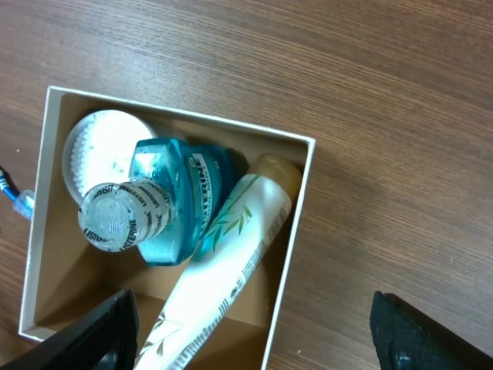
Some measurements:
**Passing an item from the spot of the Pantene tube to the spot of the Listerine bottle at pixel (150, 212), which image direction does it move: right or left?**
Left.

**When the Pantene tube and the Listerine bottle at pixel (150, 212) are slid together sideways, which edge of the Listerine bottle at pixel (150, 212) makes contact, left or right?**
Right.

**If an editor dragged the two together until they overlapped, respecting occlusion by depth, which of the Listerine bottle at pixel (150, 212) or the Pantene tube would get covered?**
The Pantene tube.

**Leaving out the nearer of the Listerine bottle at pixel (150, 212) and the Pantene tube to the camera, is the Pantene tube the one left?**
Yes.

